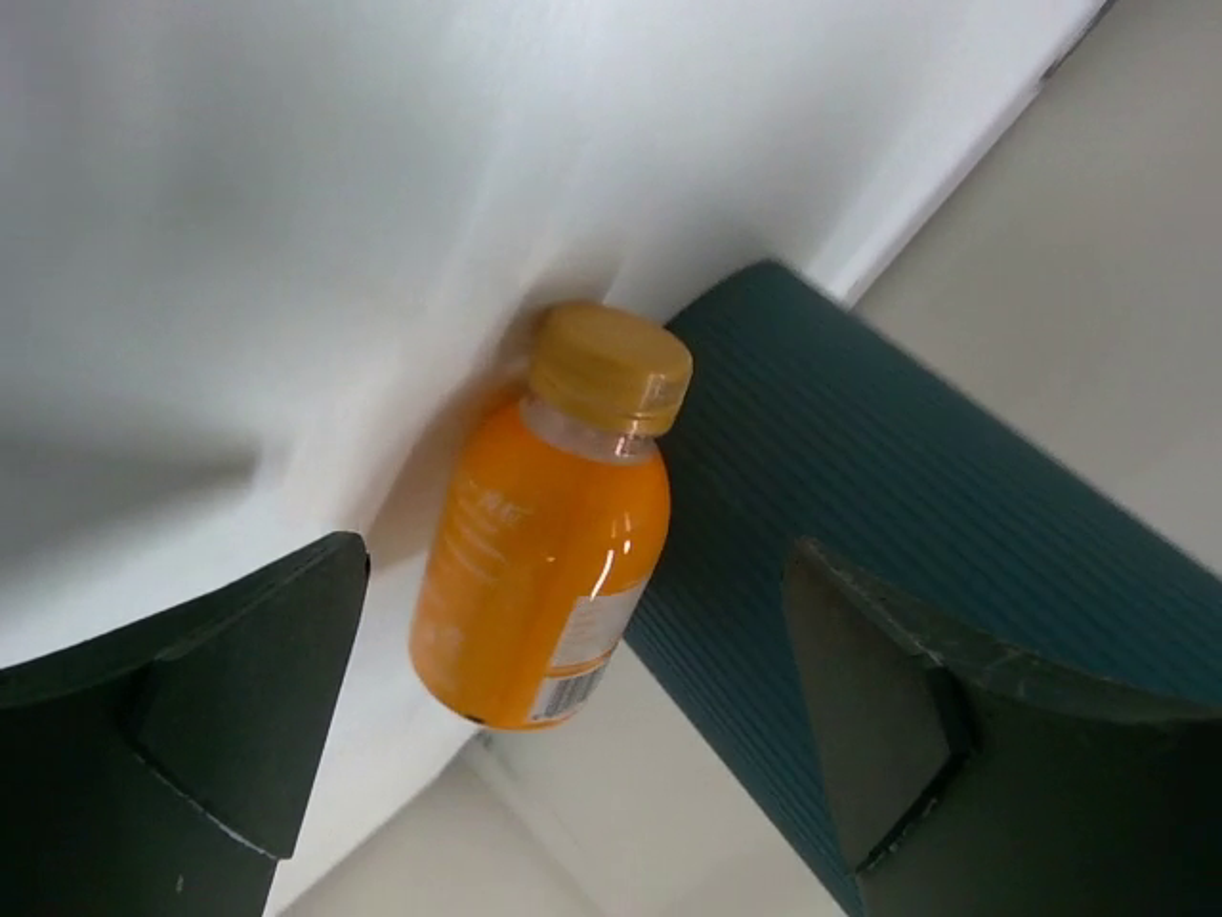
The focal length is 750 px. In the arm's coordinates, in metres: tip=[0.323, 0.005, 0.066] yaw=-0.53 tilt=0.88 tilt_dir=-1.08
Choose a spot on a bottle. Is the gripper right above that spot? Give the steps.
Bottle: pixel (558, 501)
Where the gripper would land: (400, 382)
Offset right in the image ≈ 0.009 m
Offset up in the image ≈ -0.026 m
Image right, in the arm's axes = (cos(yaw), sin(yaw)) = (cos(-0.53), sin(-0.53)) = (0.863, -0.506)
Image up, in the arm's axes = (-sin(yaw), cos(yaw)) = (0.506, 0.863)
Move = offset right · image right + offset up · image up = 0.009 · (0.863, -0.506) + (-0.026) · (0.506, 0.863) = (-0.005, -0.027) m
Target = tip + move = (0.323, 0.005) + (-0.005, -0.027) = (0.318, -0.022) m
Length of the move = √((-0.005)² + (-0.027)²) = 0.027 m
Lined up (within 0.02 m)? 0.027 ≥ 0.02, so no
